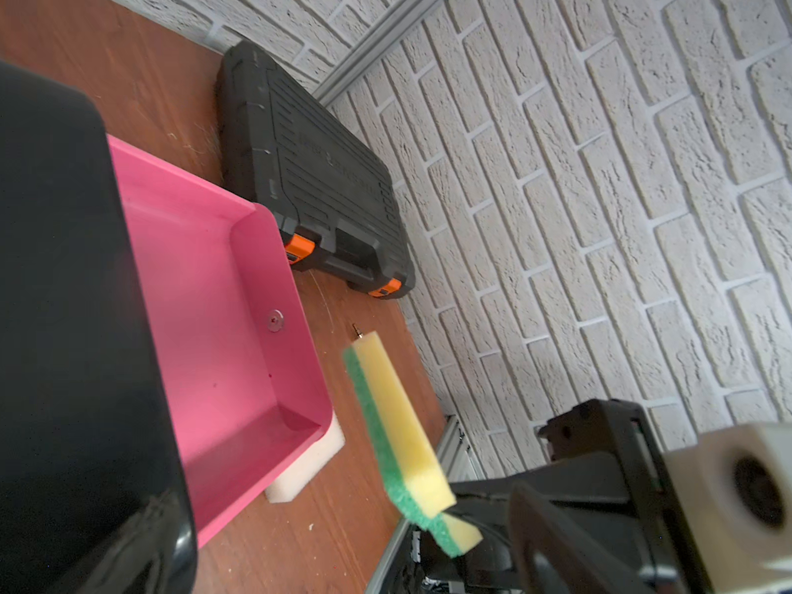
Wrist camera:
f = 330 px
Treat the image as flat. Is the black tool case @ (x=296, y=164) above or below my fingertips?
Above

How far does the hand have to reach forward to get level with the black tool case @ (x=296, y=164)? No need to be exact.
15 in

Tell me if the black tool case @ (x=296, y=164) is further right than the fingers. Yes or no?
No

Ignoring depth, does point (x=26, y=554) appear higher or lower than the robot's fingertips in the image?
Lower

